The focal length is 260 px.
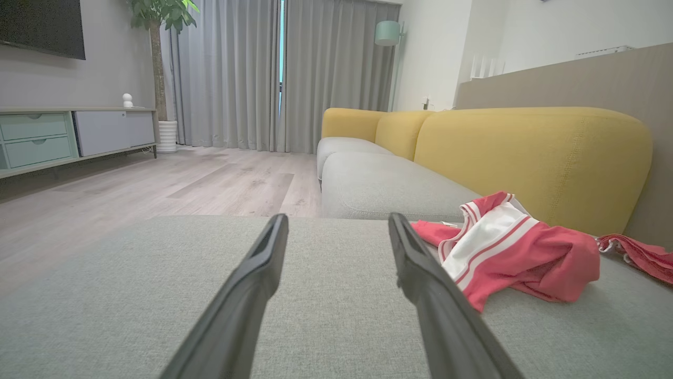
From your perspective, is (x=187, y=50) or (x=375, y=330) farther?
(x=187, y=50)

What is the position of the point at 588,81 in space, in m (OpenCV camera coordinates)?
(0.933, -0.440, 0.901)

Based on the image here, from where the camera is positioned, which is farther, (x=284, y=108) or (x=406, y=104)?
(x=284, y=108)

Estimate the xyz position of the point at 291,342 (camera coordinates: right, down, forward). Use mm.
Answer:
(-41, 129, 230)

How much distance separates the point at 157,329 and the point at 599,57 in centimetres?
142.2

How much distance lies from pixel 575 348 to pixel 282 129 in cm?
378.2

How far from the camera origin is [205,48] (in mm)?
3326

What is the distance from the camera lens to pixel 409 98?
2.781 meters

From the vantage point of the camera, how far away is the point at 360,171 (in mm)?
1055

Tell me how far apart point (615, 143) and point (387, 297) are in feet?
2.658

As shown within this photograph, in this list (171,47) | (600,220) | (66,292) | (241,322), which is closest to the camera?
(241,322)

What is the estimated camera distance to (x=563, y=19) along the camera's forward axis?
4.217 feet

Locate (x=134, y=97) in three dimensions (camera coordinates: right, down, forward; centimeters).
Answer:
(-218.5, -110.9, 269.4)

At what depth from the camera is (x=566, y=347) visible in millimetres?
244

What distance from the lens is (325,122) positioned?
9.466ft

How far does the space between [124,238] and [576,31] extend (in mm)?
1969

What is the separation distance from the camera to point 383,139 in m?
2.531

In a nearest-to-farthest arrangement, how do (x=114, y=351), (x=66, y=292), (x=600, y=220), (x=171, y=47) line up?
1. (x=114, y=351)
2. (x=66, y=292)
3. (x=600, y=220)
4. (x=171, y=47)

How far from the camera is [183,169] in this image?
2.310 meters

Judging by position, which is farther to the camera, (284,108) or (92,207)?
(284,108)

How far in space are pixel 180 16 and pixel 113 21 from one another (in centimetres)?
60.1

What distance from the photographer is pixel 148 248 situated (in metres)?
0.367

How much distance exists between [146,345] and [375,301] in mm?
220
